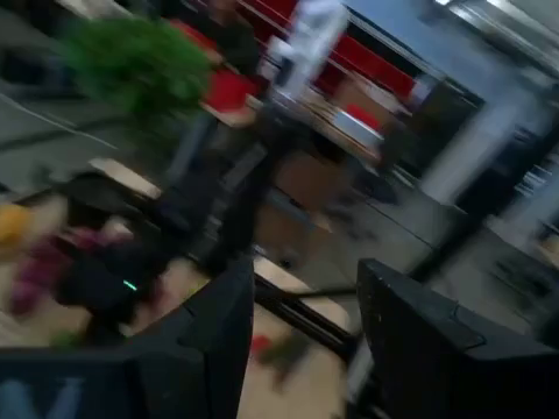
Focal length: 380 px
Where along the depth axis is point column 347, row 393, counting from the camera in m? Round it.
Around 0.8 meters
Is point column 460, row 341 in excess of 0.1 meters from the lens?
No
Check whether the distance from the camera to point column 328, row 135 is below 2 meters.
No
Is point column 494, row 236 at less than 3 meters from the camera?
No
